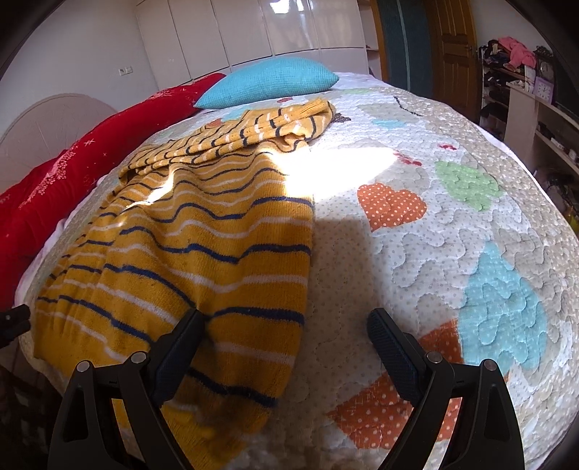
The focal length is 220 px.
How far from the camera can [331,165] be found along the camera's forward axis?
20.9 cm

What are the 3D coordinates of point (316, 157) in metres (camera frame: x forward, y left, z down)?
(0.228, -0.033, -0.101)

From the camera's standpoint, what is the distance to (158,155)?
28.2cm

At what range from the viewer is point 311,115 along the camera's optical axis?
262 millimetres

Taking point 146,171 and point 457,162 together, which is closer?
point 457,162

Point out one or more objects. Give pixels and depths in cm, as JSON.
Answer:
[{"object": "blue pillow", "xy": [271, 81], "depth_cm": 48.9}, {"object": "quilt", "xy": [452, 224], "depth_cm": 12.8}]

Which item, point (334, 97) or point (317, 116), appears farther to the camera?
point (334, 97)

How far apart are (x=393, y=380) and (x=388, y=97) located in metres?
0.507

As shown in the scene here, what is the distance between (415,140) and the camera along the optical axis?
0.224 m

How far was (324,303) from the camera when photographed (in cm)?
11.7

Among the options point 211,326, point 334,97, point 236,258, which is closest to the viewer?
point 211,326

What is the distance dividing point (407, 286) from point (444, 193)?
0.343 ft

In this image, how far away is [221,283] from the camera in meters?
0.128

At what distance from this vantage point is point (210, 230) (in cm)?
15.4

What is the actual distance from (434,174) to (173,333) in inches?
9.33

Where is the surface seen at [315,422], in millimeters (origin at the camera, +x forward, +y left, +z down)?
(79, -14, 80)

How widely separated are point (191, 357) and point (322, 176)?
180 millimetres

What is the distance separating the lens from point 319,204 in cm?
17.2
